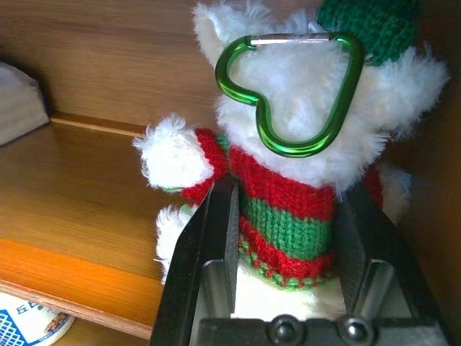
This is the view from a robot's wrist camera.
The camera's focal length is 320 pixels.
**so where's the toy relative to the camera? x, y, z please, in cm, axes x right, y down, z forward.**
(0.9, 0.9, 8.3)

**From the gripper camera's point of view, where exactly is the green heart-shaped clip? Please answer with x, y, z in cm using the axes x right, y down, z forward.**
(0.7, -0.3, 7.7)

